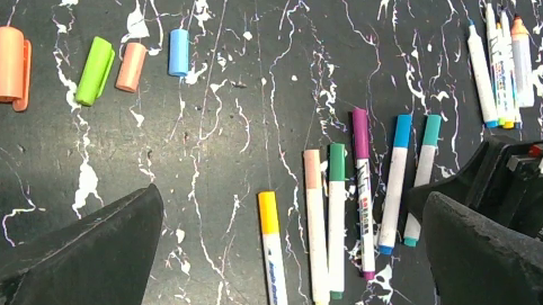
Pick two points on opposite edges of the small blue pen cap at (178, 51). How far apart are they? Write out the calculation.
Physical size ≈ 3.2 cm
Edge pixels: (178, 29), (178, 75)
Apparent size = 75 - 29 = 46 px
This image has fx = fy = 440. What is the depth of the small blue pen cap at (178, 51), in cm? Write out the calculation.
Distance = focal length * physical size / apparent size = 440 * 3.2 / 46 = 30.6 cm
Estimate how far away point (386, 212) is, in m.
0.38
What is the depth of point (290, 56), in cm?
34.9
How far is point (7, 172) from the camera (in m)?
0.25
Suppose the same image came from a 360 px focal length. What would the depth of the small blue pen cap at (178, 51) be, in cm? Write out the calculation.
Distance = focal length * physical size / apparent size = 360 * 3.2 / 46 = 25.0 cm
